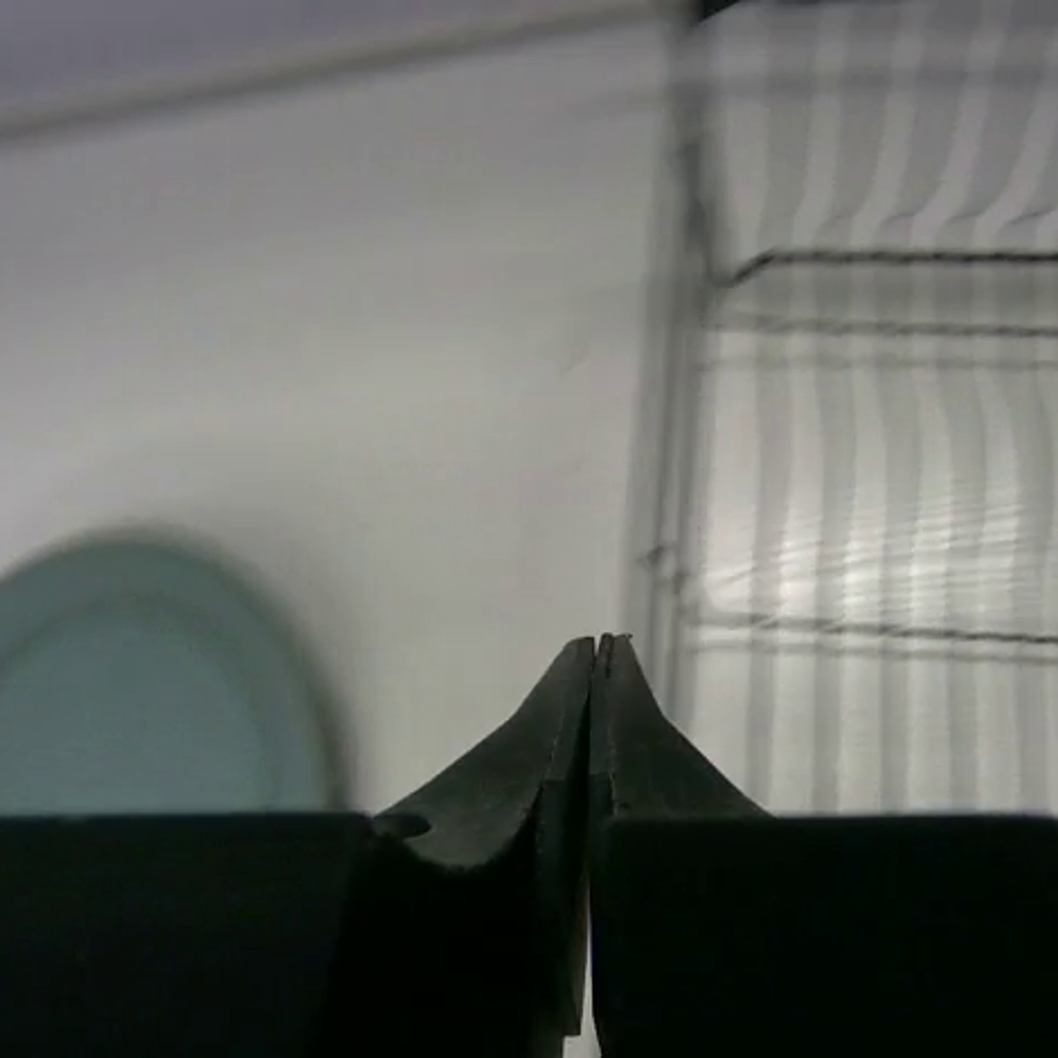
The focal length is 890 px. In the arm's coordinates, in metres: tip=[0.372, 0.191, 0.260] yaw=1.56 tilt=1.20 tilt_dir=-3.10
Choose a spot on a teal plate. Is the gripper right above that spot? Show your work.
Teal plate: at (118, 680)
Spot straight below the gripper: (696, 771)
Gap right in the image ≈ -0.242 m
Gap up in the image ≈ 0.038 m
Image right, in the arm's axes = (cos(yaw), sin(yaw)) = (cos(1.56), sin(1.56)) = (0.011, 1.000)
Image up, in the arm's axes = (-sin(yaw), cos(yaw)) = (-1.000, 0.011)
Move = gap right × image right + gap up × image up = -0.242 × (0.011, 1.000) + 0.038 × (-1.000, 0.011) = (-0.041, -0.242) m
Target = tip + move = (0.372, 0.191) + (-0.041, -0.242) = (0.331, -0.051) m
Distance to move = √((-0.041)² + (-0.242)²) = 0.245 m
Lined up (within 0.02 m)? 0.245 ≥ 0.02, so no
